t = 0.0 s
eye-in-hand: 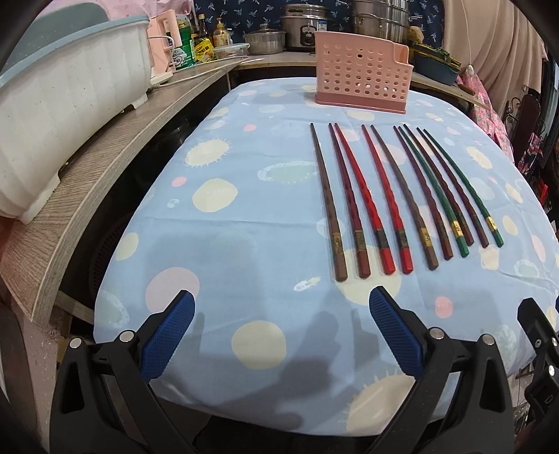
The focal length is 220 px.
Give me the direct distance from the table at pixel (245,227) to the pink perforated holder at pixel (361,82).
about 338 mm
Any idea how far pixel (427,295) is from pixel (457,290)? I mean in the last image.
about 36 mm
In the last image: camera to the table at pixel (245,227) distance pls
about 186 mm
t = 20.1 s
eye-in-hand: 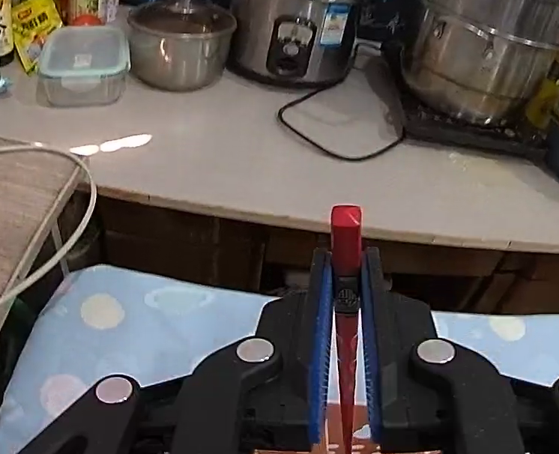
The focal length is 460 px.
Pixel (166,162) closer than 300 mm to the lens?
no
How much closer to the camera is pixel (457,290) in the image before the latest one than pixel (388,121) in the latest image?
643 mm
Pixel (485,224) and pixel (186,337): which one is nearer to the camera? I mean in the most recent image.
pixel (186,337)
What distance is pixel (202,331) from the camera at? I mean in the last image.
about 463 mm
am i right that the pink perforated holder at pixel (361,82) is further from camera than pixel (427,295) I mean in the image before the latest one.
yes
